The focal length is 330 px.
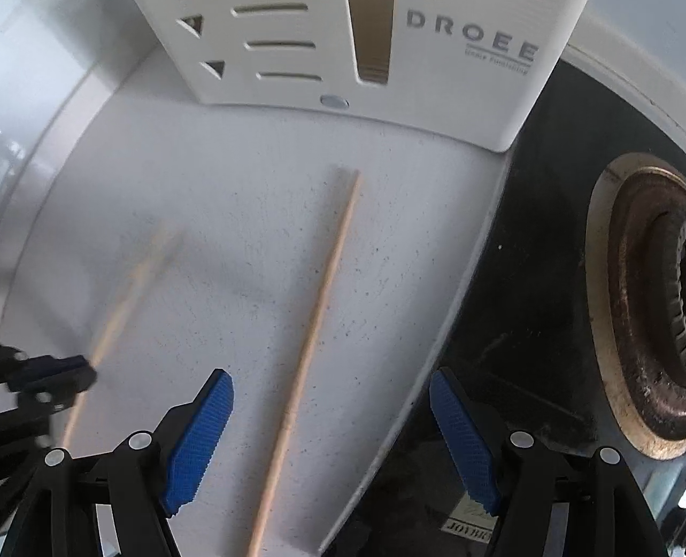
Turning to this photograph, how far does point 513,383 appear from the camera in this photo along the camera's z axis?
5.31 inches

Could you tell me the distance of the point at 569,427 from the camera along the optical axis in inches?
4.91

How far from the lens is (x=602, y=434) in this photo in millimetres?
120

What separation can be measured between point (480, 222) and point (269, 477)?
0.556ft

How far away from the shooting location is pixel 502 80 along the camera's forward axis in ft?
0.374

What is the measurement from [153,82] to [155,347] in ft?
0.738

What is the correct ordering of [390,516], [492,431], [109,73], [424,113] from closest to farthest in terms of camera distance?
1. [492,431]
2. [390,516]
3. [424,113]
4. [109,73]

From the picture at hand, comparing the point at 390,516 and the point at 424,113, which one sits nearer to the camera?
the point at 390,516

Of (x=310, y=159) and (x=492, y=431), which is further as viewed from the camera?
(x=310, y=159)

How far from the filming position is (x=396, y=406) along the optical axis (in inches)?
5.65

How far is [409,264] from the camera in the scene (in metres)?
0.158

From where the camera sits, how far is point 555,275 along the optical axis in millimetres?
143

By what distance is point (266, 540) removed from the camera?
131mm

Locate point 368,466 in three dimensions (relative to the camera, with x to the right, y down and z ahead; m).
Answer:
(0.013, 0.090, 0.138)

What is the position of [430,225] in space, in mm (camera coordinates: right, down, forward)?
(44, -27, 161)

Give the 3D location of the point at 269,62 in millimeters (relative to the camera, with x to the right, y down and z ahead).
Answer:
(-38, -116, 144)

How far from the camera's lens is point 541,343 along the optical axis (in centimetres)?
13.7

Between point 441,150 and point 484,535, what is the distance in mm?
210

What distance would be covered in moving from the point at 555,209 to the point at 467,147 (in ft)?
0.201

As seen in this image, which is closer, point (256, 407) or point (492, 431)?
point (492, 431)

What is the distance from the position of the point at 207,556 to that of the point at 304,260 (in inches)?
7.31

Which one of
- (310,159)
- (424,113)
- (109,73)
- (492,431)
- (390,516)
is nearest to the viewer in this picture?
(492,431)

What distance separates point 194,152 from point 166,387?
0.145m
